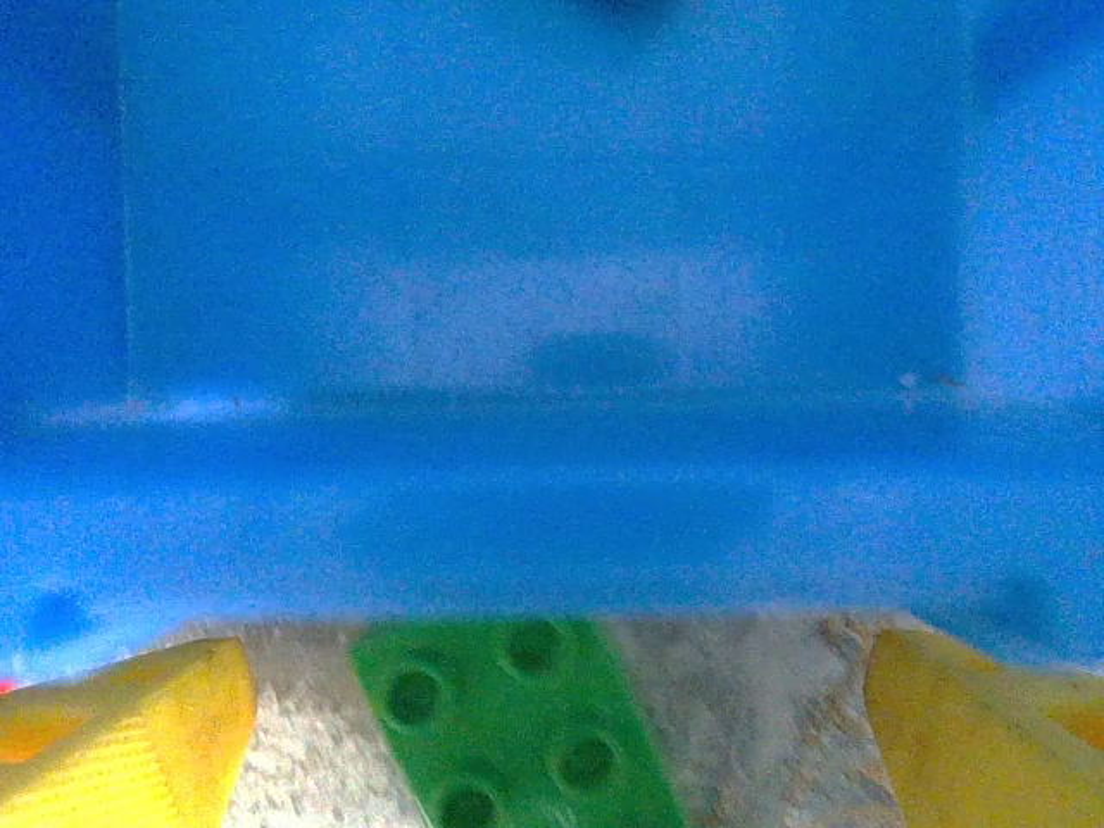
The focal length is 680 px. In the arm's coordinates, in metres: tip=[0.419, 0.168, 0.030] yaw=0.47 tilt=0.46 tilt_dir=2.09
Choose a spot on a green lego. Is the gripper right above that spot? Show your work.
Green lego: at (509, 725)
Going straight down, the gripper lands at: (563, 648)
Error right in the picture ≈ -0.009 m
Error up in the picture ≈ -0.012 m
Picture right, in the arm's axes = (cos(yaw), sin(yaw)) = (cos(0.47), sin(0.47)) = (0.892, 0.453)
Picture up, in the arm's axes = (-sin(yaw), cos(yaw)) = (-0.453, 0.892)
Move = error right · picture right + error up · picture up = -0.009 · (0.892, 0.453) + (-0.012) · (-0.453, 0.892) = (-0.003, -0.015) m
Goal = tip + move = (0.419, 0.168) + (-0.003, -0.015) = (0.416, 0.153) m
Length of the move = √((-0.003)² + (-0.015)²) = 0.015 m
Lined up (within 0.02 m)? 0.015 < 0.02, so yes
